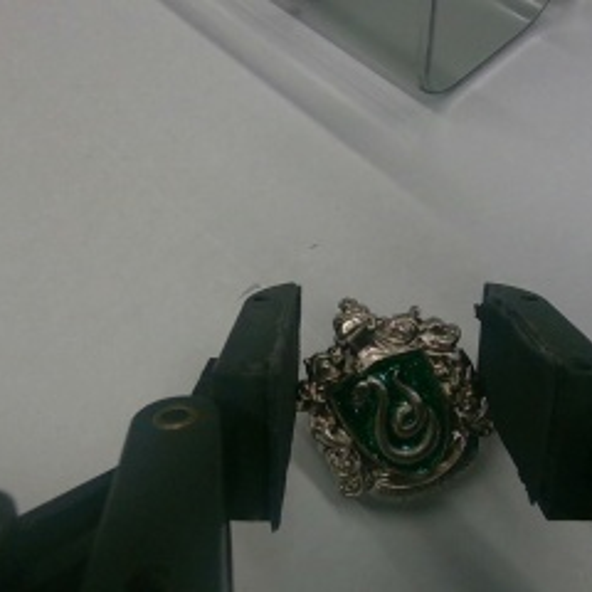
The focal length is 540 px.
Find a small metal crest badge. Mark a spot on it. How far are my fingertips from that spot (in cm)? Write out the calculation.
Where the fingertips would meet: pixel (384, 336), depth ≈ 11.2 cm
Small metal crest badge: pixel (390, 400), depth ≈ 9.0 cm
Ahead = object depth - fingertip depth = 9.0 - 11.2 = -2.2 cm
Right of the fingertips ≈ -0.1 cm
Down from the fingertips ≈ 0.9 cm
Total distance = sqrt(ahead^2 + right^2 + down^2) = sqrt((-2.2)^2 + (-0.1)^2 + 0.9^2) = 2.4 cm
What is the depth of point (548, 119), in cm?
14.7
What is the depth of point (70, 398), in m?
0.123
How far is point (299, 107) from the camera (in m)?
0.156
